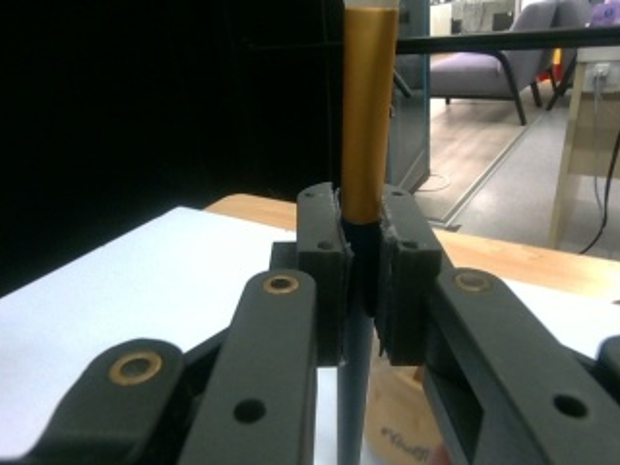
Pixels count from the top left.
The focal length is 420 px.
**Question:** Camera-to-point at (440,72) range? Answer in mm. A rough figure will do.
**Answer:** 3104

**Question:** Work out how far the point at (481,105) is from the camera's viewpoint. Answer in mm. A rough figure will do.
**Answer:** 3652

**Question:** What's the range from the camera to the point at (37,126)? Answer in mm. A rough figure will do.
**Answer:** 1051

